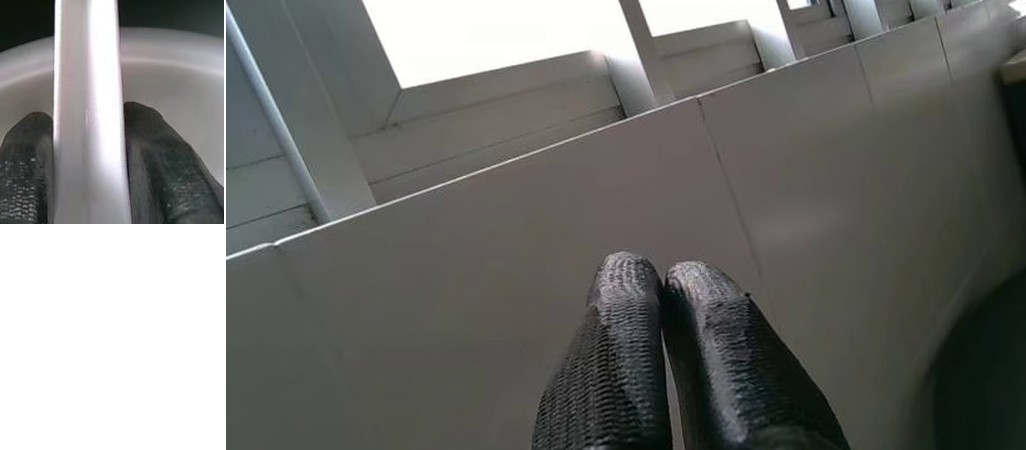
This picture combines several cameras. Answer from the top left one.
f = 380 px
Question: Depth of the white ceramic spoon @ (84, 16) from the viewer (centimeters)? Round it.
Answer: About 10 centimeters.

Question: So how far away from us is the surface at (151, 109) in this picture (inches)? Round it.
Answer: Close to 4 inches.

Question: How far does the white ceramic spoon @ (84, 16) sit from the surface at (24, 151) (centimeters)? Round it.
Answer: Best guess: 5 centimeters.

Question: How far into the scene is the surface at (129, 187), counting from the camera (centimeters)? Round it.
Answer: 9 centimeters from the camera.

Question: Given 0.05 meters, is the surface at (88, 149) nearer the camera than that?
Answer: No

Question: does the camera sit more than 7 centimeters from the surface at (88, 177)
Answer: Yes

